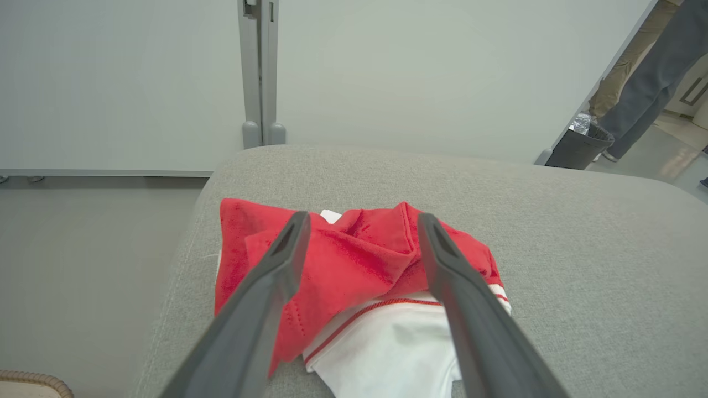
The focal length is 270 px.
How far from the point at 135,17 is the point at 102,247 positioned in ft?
1.705

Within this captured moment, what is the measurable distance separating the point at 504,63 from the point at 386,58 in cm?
36.0

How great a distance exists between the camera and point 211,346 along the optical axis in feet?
0.194

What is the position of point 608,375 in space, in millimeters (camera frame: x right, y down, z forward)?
(232, 160, 231)

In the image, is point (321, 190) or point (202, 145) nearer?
point (321, 190)

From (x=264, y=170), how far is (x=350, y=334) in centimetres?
26.6

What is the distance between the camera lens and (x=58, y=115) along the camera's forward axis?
0.574 metres

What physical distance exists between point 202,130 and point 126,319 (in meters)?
0.452

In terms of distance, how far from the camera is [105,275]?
0.581 metres

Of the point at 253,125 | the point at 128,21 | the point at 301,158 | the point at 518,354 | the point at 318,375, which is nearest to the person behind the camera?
the point at 518,354

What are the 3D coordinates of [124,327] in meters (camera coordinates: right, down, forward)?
(-0.447, 0.252, 0.511)

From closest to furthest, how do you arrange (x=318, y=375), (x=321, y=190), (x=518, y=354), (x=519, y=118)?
(x=518, y=354) < (x=318, y=375) < (x=321, y=190) < (x=519, y=118)

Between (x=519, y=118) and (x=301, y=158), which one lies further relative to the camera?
(x=519, y=118)

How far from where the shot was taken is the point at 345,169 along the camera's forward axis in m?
0.413

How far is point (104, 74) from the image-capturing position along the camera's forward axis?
0.552 m

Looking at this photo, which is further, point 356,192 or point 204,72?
point 204,72

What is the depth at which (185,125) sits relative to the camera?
66.5 cm

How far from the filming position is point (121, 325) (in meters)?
0.512

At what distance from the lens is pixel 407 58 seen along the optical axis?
0.687 meters

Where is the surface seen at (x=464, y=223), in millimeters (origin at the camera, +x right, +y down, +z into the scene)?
(145, 32, 351)

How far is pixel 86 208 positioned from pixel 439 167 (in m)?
0.908

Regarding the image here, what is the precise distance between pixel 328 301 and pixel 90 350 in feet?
1.945

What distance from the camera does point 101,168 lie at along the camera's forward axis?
2.220 feet
